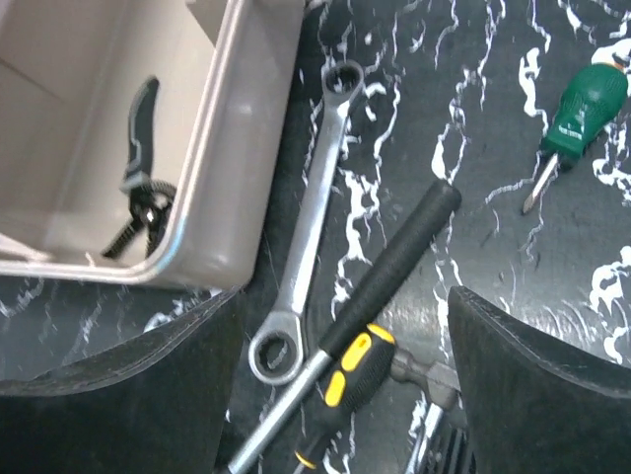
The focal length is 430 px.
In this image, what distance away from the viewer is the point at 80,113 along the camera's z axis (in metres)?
0.380

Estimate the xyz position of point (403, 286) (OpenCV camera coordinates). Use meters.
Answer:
(0.055, 0.031, 0.263)

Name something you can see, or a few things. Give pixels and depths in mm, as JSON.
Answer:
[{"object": "toolbox", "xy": [219, 168], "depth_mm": 228}, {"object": "green screwdriver", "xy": [578, 113], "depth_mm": 236}, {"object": "yellow-black screwdriver", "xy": [356, 379], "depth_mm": 232}, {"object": "wrench", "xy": [312, 227], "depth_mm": 288}]

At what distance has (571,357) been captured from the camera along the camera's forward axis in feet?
0.266

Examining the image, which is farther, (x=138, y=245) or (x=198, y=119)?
(x=138, y=245)

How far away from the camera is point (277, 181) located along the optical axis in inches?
12.46

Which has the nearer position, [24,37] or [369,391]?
[369,391]

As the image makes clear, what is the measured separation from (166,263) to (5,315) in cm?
24.8

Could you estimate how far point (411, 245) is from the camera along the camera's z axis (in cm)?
25.7

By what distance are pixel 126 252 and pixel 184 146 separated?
0.303 feet

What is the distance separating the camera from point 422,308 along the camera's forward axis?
0.256m

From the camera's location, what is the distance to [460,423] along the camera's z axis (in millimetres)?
227

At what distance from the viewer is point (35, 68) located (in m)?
0.343

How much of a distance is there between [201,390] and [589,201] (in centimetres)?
24.4

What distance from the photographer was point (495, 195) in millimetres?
263

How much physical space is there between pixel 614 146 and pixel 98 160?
38.4cm

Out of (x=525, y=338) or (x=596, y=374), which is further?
(x=525, y=338)

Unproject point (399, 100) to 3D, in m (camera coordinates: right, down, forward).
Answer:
(0.061, -0.099, 0.306)
